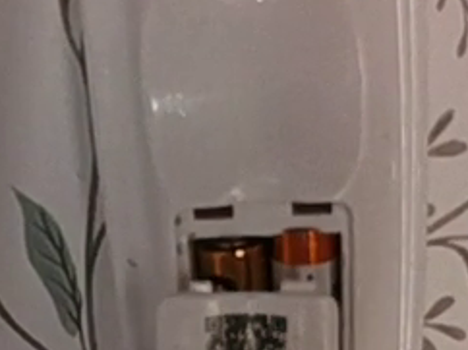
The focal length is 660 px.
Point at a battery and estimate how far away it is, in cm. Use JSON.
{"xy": [233, 265], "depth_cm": 8.8}
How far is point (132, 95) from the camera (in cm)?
10.4
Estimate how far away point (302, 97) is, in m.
0.083
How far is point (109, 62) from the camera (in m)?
0.103
